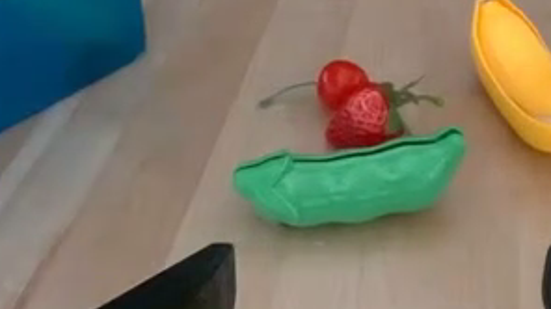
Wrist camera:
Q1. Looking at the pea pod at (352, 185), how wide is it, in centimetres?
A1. About 2.8 centimetres across.

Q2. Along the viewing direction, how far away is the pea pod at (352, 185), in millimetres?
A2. It's about 231 millimetres away.

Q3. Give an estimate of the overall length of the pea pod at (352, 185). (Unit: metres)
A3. It measures roughly 0.082 metres.

